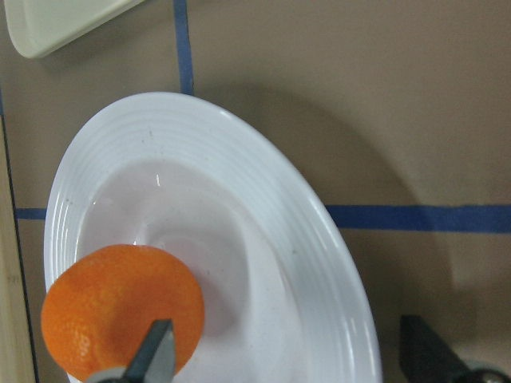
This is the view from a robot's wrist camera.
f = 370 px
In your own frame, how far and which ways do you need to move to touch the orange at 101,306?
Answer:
3.1 inches to the left, 0.3 inches up and 0.0 inches back
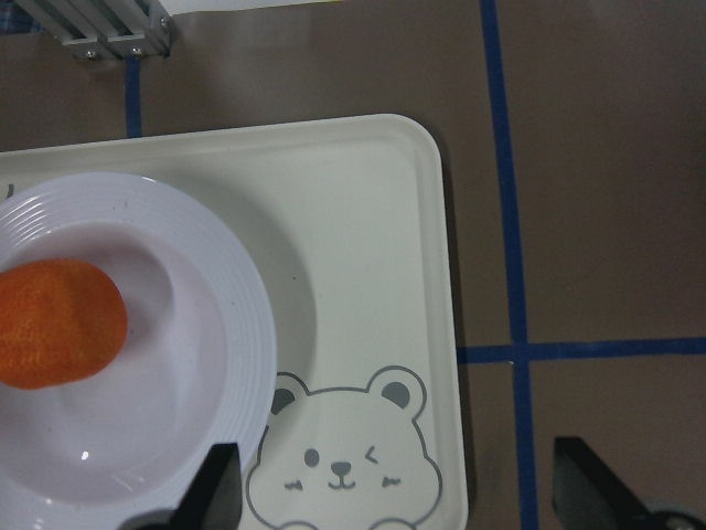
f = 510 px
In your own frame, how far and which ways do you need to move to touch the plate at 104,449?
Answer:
6.5 inches to the left, 2.8 inches down and 5.8 inches forward
